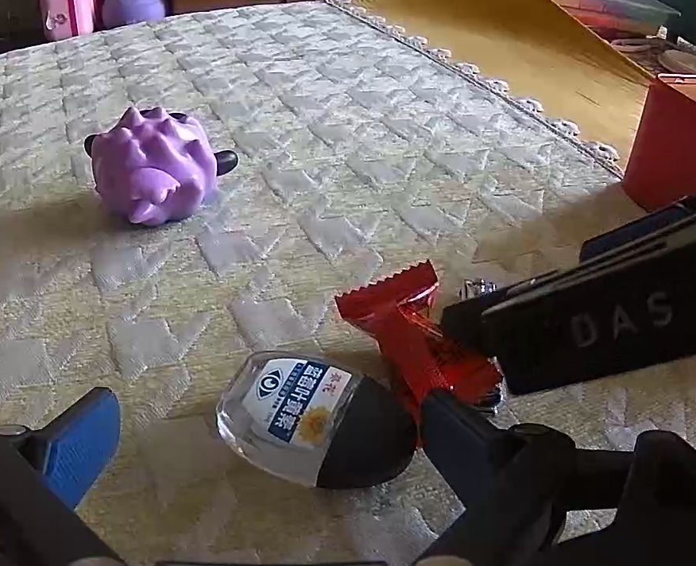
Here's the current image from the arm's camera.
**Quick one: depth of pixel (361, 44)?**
45.2 centimetres

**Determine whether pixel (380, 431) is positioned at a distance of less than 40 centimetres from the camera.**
yes

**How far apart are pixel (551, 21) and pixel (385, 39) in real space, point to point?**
17.5 centimetres

